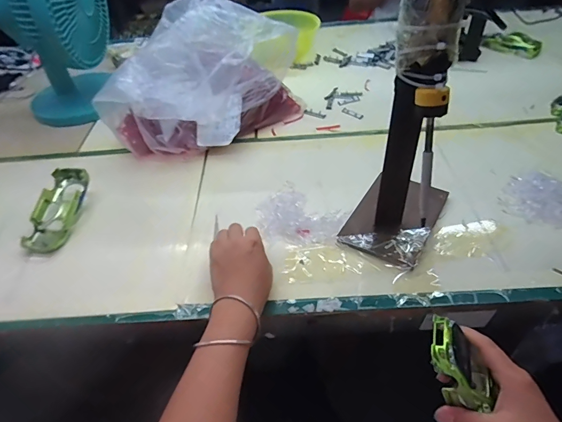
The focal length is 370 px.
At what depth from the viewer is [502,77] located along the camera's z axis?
2.696 feet

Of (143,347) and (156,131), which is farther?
(143,347)

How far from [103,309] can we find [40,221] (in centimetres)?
17.6

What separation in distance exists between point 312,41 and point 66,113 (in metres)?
0.551

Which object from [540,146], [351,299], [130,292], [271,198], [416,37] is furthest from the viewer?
[540,146]

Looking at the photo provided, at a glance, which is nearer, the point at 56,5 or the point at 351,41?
the point at 56,5

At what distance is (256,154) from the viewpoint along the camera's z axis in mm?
611

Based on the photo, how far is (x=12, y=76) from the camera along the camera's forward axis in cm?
87.7

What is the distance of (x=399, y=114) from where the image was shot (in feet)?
1.131

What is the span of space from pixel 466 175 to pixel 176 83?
16.76 inches

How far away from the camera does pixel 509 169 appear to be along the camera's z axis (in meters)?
0.545

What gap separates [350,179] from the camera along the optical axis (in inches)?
21.98

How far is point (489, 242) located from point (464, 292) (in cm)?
8.3

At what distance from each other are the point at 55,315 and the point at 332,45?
77.7 cm

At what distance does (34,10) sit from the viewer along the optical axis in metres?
0.559

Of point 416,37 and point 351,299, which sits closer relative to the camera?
point 416,37

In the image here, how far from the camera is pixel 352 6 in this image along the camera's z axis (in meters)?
1.424

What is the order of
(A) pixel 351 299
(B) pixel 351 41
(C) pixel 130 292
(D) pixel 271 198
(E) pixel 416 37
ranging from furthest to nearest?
(B) pixel 351 41 → (D) pixel 271 198 → (C) pixel 130 292 → (A) pixel 351 299 → (E) pixel 416 37

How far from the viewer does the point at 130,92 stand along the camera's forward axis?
1.623 ft

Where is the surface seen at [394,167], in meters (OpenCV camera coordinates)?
(0.123, -0.047, 0.404)

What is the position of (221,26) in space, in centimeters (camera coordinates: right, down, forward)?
(-7.6, -23.7, 47.8)

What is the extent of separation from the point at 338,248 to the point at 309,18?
591mm

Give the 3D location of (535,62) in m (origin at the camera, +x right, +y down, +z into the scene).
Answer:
(0.580, -0.338, 0.853)
